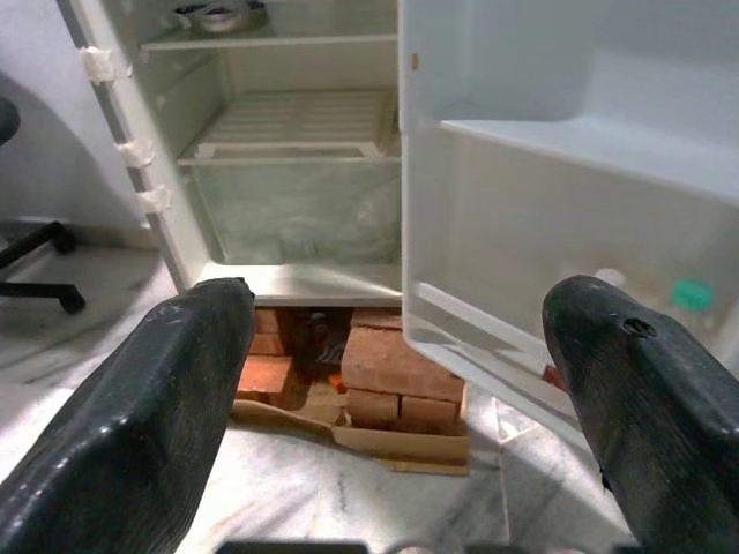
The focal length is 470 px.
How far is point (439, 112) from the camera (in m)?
0.48
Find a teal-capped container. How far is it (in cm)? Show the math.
Position in the image: (691, 296)
Opposite edges: (688, 310), (697, 281)
Size in pixels = √((697 − 688)² + (310 − 281)²) = 30 px
Physical size ≈ 2.9 cm
Depth = focal length × physical size ÷ size in pixels = 470 × 2.9 ÷ 30 = 45.4 cm
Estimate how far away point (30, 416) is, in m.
0.97
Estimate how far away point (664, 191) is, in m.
0.36
